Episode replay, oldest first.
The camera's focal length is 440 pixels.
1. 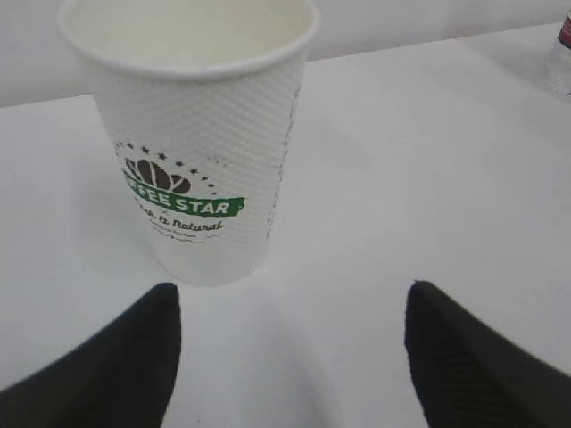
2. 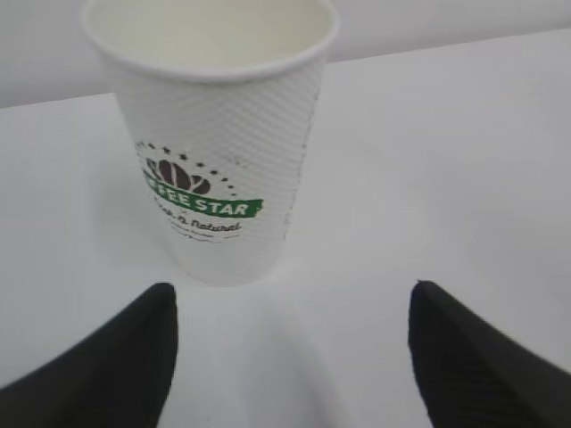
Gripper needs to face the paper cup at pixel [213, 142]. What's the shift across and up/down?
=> Left: 2.5 centimeters and up: 4.0 centimeters.
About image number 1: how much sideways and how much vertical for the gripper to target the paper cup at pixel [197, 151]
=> Left: 3.1 centimeters and up: 3.7 centimeters.
